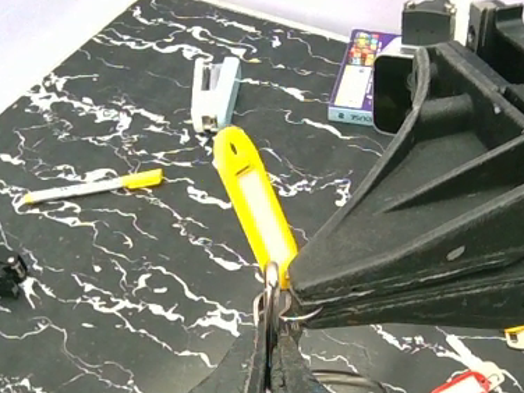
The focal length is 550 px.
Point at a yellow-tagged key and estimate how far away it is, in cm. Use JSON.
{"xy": [236, 160], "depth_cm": 15.7}
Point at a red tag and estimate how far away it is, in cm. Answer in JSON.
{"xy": [468, 386], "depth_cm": 41.0}
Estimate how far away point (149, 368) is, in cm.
44.4
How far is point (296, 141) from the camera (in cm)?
57.8
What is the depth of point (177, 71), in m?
0.660
